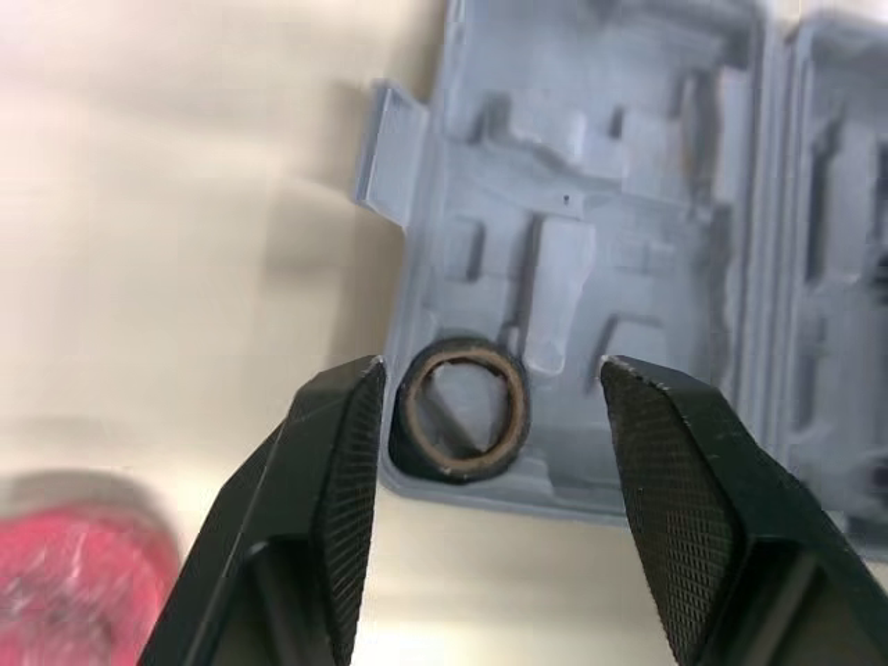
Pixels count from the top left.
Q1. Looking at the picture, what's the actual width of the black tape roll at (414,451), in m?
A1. That'd be about 0.043m.

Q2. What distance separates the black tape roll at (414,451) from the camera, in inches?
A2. That's 6.5in.

